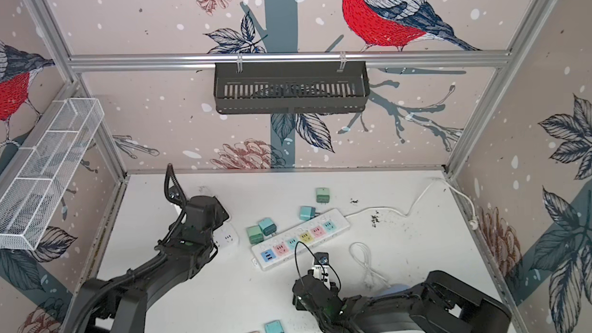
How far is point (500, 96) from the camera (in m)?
1.011
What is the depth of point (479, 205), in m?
1.125
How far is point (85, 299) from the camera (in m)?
0.477
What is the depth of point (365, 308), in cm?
63.5
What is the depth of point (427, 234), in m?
1.060
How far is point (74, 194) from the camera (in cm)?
101.0
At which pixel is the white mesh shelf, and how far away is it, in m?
(19, 216), 0.718 m
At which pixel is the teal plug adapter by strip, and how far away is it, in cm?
(306, 213), 109.0 cm
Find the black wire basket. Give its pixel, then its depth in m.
(268, 88), 1.078 m
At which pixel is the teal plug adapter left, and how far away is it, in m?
(268, 228), 1.053 m
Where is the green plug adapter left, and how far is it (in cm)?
(255, 235), 104.4 cm
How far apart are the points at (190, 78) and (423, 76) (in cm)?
67.7
